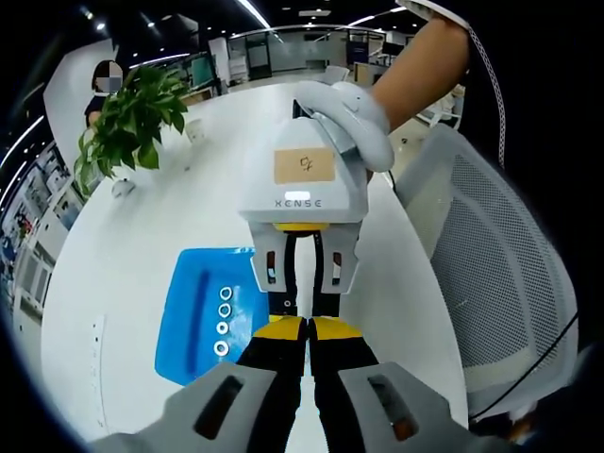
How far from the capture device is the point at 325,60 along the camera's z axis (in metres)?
4.487

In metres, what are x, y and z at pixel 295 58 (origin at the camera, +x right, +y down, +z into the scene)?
(-0.300, -5.173, 4.415)

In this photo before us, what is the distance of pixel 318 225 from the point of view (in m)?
0.097

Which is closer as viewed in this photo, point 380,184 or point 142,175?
point 380,184

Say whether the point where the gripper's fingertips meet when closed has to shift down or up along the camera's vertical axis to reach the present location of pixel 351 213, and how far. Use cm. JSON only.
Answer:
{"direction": "up", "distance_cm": 6.5}

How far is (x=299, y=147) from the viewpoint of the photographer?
0.085 metres

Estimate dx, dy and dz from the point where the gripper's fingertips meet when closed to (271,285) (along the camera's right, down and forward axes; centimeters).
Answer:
(-3.1, -1.2, 3.9)

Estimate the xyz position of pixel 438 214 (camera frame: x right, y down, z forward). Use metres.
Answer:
(0.228, -0.023, 0.288)

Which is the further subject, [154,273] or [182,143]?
[182,143]

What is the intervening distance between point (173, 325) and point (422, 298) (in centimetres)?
31.4

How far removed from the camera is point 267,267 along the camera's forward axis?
154 mm

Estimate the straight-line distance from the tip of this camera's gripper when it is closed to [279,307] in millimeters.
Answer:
47

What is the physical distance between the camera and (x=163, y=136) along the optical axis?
0.744 m

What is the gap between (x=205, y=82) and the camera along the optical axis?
1122 millimetres

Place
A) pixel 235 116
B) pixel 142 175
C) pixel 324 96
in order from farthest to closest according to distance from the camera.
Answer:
pixel 235 116
pixel 142 175
pixel 324 96

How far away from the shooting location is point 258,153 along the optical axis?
0.086 meters

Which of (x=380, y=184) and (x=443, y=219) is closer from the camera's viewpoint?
(x=443, y=219)

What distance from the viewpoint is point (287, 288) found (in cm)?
15.5

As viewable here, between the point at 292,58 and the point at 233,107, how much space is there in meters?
5.765

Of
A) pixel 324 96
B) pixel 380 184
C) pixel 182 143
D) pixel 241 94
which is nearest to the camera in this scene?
pixel 324 96

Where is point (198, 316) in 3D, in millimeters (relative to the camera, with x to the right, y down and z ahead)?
(-142, 117, 218)

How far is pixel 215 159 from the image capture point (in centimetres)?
48.1

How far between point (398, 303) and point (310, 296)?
0.114m

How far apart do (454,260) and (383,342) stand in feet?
0.579

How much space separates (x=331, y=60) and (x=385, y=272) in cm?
672.4

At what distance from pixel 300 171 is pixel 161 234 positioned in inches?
14.50

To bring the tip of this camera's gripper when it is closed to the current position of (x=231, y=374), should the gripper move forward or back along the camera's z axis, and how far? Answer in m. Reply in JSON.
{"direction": "back", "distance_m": 0.066}
